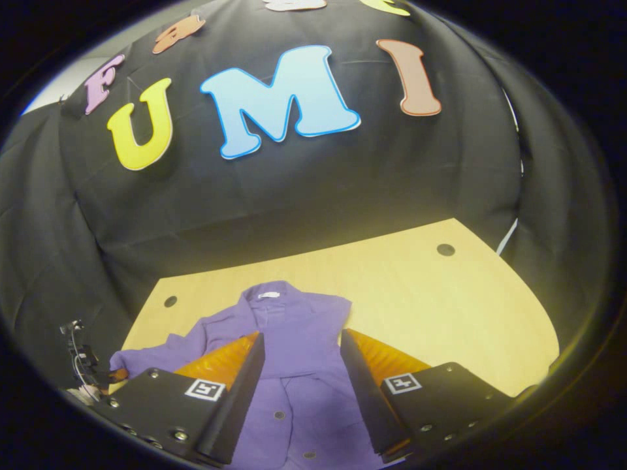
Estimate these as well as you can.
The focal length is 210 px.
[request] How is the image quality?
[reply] It is a slightly soft fisheye view with dark corners and a hazy glow.
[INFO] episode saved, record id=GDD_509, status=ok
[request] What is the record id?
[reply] GDD_509
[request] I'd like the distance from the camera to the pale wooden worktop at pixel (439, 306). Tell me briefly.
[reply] Estimated at 38.4 cm.
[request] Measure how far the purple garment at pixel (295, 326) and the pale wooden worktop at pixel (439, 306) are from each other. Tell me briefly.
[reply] ~32.2 cm
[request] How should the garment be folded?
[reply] Smooth it flat, then fold the sleeves in
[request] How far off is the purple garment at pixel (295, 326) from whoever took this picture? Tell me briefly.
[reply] Maybe 39.2 cm.
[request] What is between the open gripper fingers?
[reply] Part of a purple garment
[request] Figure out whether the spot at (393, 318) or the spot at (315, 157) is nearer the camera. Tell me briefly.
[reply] Closer: the spot at (393, 318)
